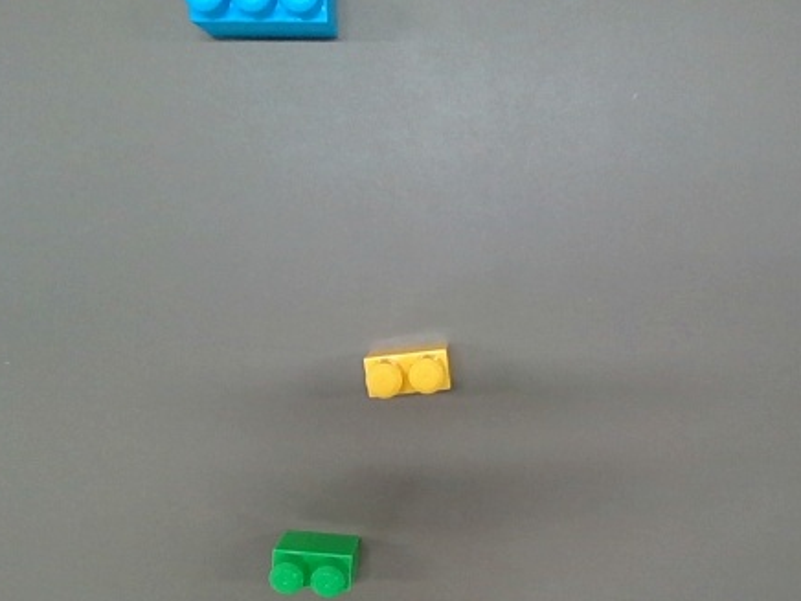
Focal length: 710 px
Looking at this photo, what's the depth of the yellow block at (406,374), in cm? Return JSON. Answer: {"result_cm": 53}
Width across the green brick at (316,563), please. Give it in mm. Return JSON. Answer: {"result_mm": 65}
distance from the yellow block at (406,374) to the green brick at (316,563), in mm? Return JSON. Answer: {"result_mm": 169}
